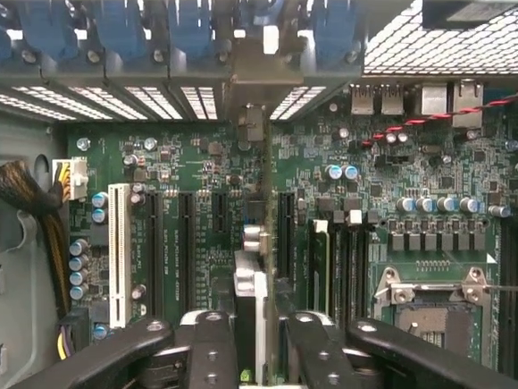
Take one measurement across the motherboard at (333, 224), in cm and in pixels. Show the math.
Real span ≈ 27.5 cm
Opposite edges: (70, 206), (500, 236)
Span in pixels = √((500 − 70)² + (236 − 206)²) = 431 px
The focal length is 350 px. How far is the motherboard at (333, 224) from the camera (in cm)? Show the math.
Depth = focal length × real span / span in pixels = 350 × 27.5 / 431 = 22.3 cm
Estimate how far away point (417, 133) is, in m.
0.221
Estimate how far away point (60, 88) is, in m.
0.124
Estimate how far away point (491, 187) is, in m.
0.223
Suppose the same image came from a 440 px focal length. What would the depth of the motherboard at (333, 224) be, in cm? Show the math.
Depth = focal length × real span / span in pixels = 440 × 27.5 / 431 = 28.1 cm
